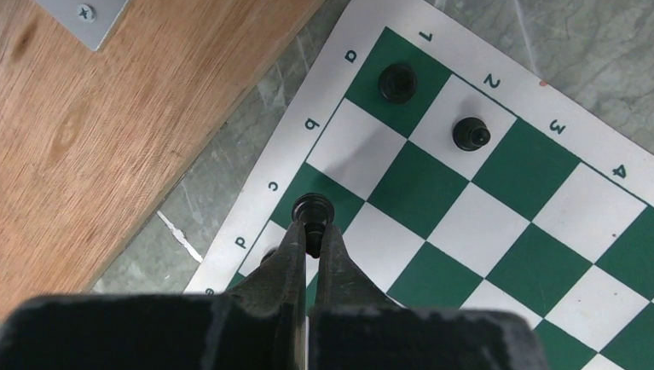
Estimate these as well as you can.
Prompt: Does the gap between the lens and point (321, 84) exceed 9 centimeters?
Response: Yes.

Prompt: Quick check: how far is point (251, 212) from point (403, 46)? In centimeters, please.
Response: 11.2 centimeters.

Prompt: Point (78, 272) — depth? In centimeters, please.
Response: 20.6 centimeters.

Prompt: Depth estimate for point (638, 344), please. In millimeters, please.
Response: 185 millimeters.

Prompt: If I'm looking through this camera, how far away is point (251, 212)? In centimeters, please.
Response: 19.7 centimeters.

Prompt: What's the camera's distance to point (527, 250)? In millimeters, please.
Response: 182 millimeters.

